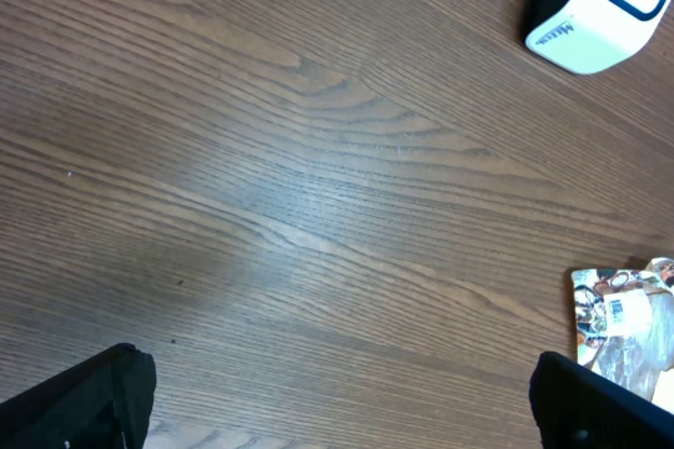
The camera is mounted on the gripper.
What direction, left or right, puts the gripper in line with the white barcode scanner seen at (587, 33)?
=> Right, I think.
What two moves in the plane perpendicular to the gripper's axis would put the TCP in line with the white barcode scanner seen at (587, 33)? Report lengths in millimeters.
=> It's 206 millimeters right and 69 millimeters up.
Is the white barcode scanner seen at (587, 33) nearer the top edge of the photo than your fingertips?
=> Yes.
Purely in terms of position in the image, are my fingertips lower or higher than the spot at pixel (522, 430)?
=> The fingertips are higher in the image.
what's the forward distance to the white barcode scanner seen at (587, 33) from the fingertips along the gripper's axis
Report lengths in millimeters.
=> About 297 millimeters, forward only.
